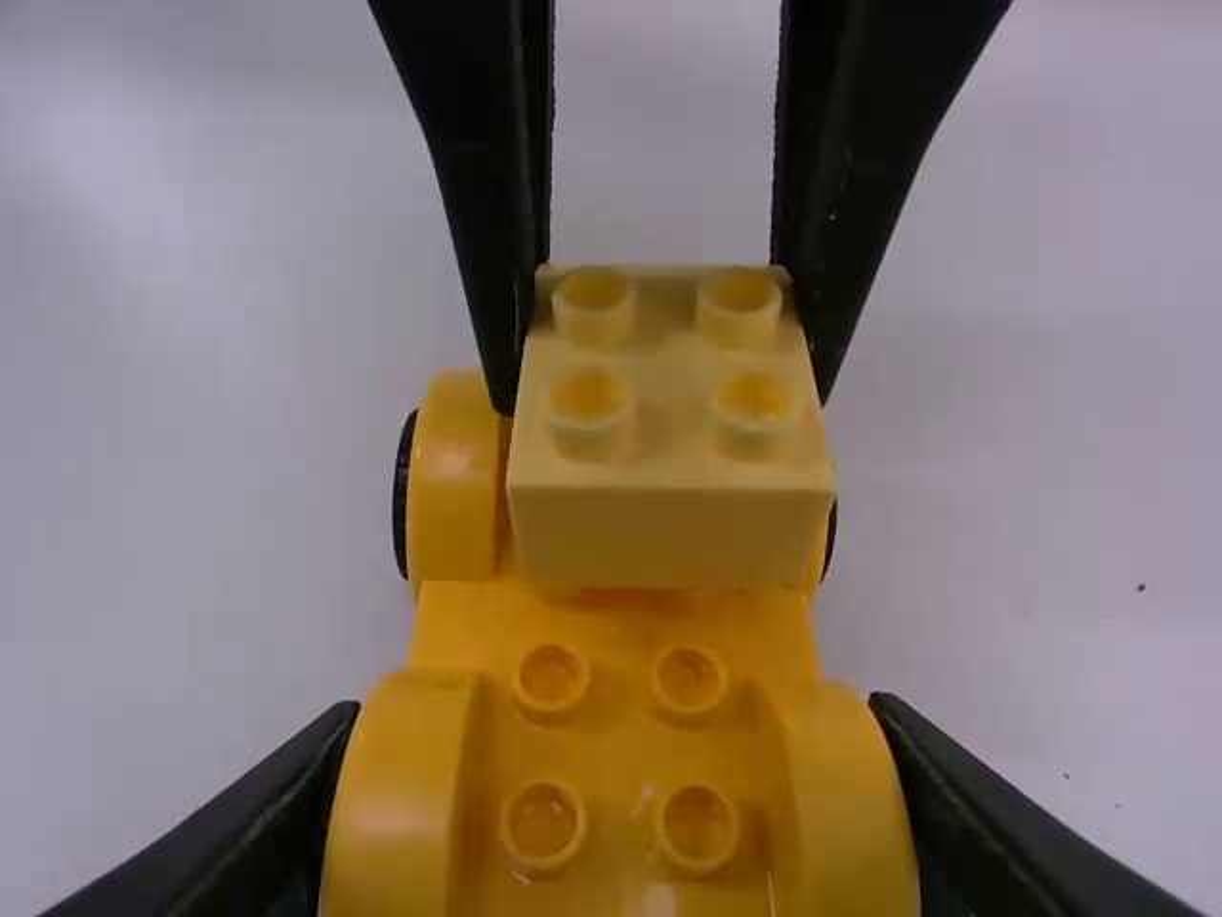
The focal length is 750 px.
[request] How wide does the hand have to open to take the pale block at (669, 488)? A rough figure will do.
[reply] 3 cm
